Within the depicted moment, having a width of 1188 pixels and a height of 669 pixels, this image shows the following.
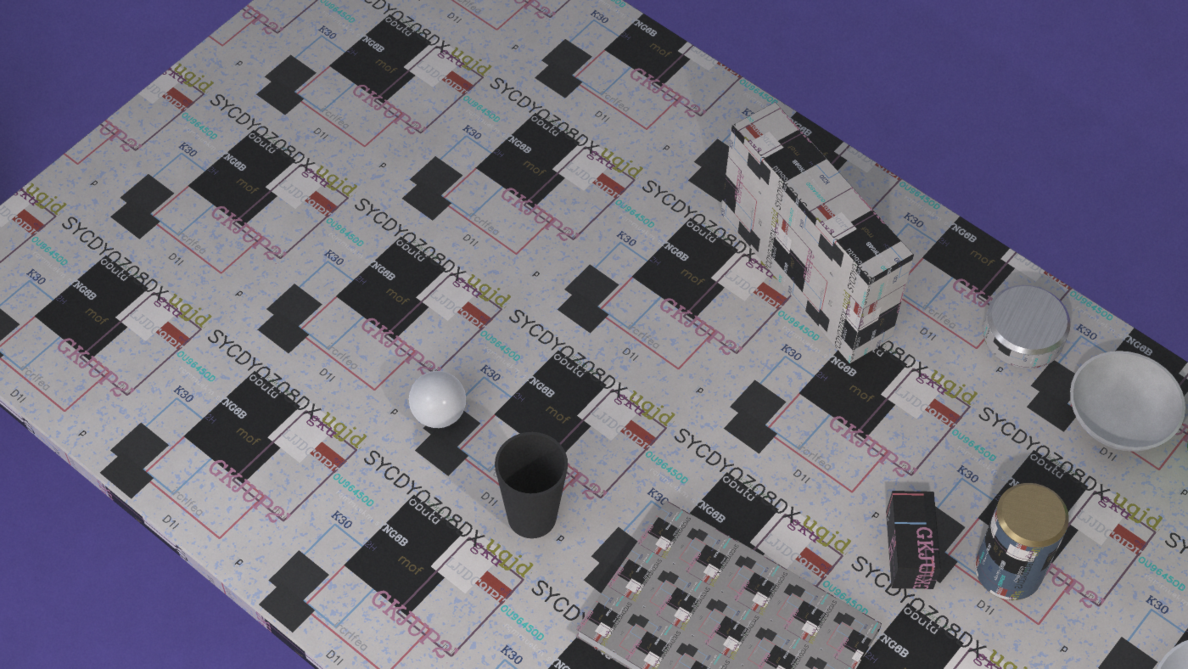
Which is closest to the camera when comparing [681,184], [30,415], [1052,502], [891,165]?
[1052,502]

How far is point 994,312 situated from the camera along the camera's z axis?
6.872ft

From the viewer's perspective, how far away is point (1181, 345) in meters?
2.842

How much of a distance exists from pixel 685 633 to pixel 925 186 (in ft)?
4.063

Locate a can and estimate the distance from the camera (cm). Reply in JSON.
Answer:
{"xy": [1021, 541], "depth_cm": 186.1}

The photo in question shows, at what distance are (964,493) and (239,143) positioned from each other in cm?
86.3

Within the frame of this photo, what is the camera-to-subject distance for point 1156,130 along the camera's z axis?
3.044 metres

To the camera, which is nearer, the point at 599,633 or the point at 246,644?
the point at 599,633

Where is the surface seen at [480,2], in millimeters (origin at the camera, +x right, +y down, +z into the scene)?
(-130, -380, 2349)

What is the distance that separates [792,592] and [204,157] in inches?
31.58

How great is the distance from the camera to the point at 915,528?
1950 millimetres

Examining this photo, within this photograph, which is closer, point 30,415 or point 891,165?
point 30,415

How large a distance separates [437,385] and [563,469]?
0.176 m

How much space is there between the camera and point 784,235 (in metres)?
2.085

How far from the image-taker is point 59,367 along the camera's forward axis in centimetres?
208.0

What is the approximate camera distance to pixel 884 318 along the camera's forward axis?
6.772 ft

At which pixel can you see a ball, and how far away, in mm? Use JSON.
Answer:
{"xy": [437, 399], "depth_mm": 2006}

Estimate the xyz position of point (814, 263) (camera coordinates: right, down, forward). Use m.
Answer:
(0.221, -0.071, 2.057)

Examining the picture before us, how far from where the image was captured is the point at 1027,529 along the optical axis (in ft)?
6.120
